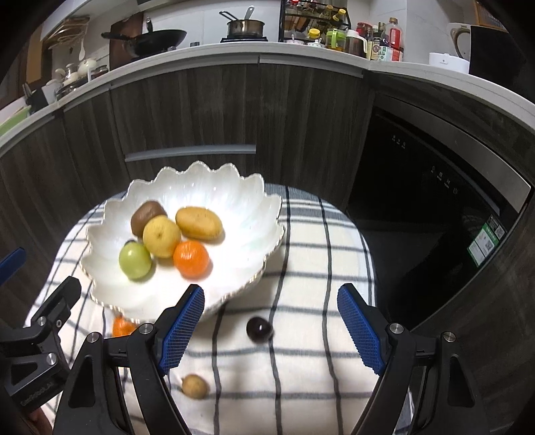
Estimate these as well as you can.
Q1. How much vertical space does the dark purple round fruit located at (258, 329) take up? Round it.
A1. approximately 2 cm

